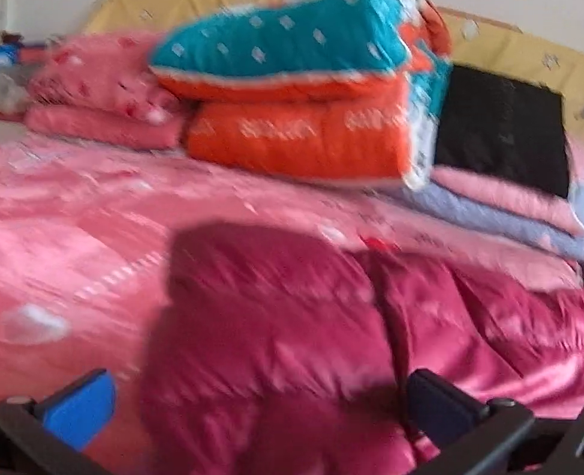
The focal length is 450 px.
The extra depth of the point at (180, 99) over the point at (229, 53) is 18.6 centimetres.
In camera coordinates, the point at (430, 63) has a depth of 96.7 centimetres.
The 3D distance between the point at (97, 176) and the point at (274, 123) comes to 42.5 centimetres.
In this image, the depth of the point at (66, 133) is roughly 123.7 centimetres.
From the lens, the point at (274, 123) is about 98.0 centimetres away.
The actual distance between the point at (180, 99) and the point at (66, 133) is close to 42.4 centimetres.
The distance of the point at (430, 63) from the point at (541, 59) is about 44.4 centimetres.
